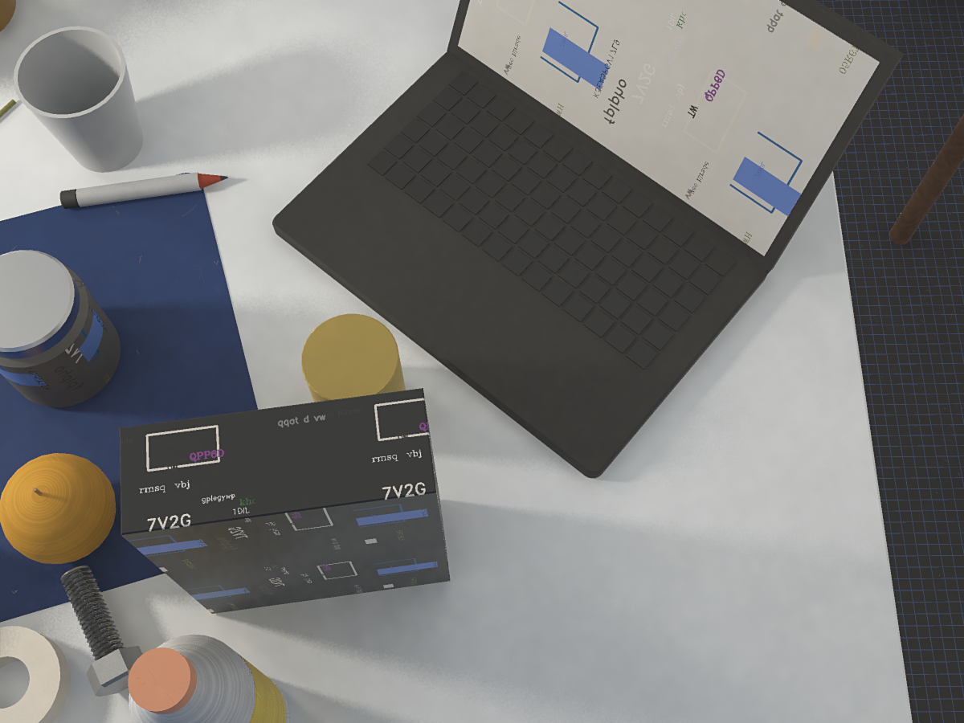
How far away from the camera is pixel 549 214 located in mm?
870

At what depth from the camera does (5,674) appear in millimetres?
756

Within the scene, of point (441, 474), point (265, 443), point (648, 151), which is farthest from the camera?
point (648, 151)

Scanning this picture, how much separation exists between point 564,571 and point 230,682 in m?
0.25

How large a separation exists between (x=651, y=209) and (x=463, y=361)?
18.5cm

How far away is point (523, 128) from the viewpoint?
900 millimetres

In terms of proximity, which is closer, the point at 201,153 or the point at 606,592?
the point at 606,592

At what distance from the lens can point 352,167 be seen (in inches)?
34.99

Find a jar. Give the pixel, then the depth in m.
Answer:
(52, 332), 0.743 m

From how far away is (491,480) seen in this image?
80.4cm

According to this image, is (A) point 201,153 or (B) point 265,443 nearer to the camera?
(B) point 265,443

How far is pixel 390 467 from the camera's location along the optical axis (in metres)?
0.59

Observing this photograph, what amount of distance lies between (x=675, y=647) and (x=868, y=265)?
92.9 centimetres

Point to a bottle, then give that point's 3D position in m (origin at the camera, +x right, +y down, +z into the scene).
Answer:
(202, 685), at (-0.140, 0.162, 0.586)

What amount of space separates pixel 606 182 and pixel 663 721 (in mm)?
389

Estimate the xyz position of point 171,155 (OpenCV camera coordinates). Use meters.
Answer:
(-0.241, -0.160, 0.909)

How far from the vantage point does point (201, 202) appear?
35.09 inches

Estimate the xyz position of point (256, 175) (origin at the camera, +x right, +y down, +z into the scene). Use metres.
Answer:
(-0.173, -0.143, 0.901)

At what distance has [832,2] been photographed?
67.49 inches
